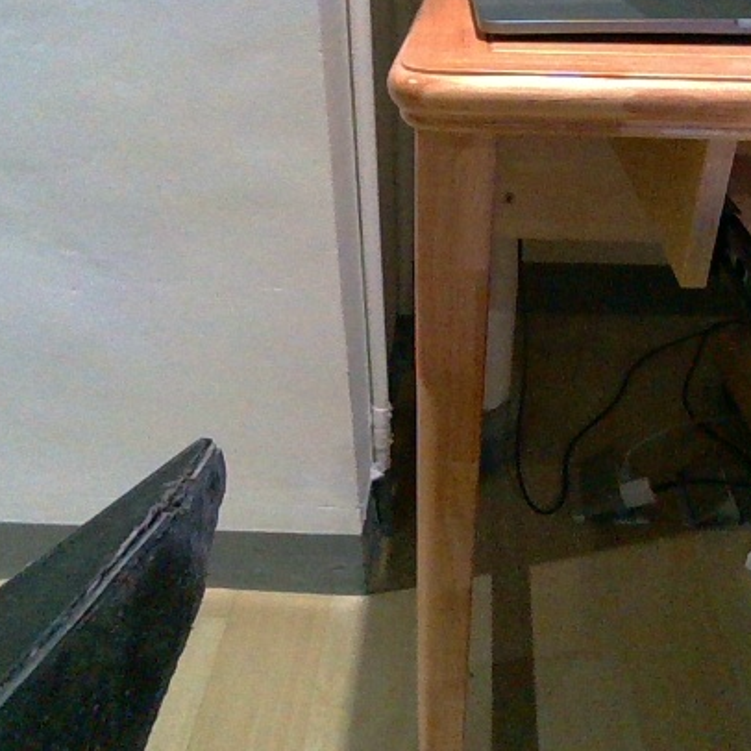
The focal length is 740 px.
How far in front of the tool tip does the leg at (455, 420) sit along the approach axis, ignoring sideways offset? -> 26.7 centimeters
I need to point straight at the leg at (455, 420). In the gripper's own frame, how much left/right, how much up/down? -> 0.5 centimeters to the left, 19.9 centimeters down
